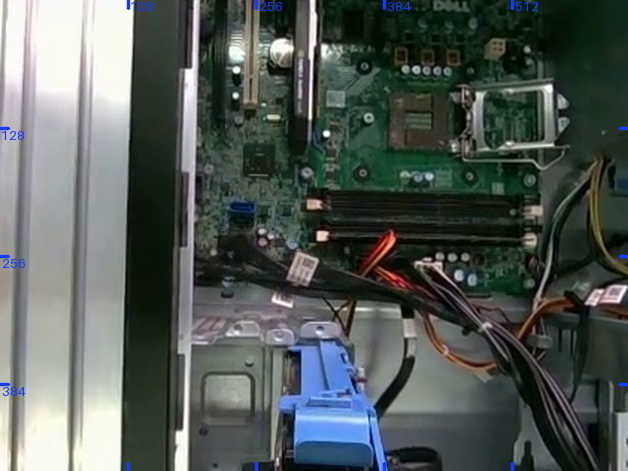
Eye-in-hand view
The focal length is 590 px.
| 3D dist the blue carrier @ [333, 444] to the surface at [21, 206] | 14 inches. |
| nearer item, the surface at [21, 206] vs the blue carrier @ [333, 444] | The blue carrier @ [333, 444]. |
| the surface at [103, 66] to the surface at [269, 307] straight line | 8 inches. |
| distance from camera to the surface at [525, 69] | 17 inches. |
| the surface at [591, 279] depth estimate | 17 inches. |
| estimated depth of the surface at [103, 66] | 16 inches. |
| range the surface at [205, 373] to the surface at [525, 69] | 12 inches. |
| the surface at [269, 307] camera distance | 16 inches. |
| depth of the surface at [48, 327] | 16 inches. |
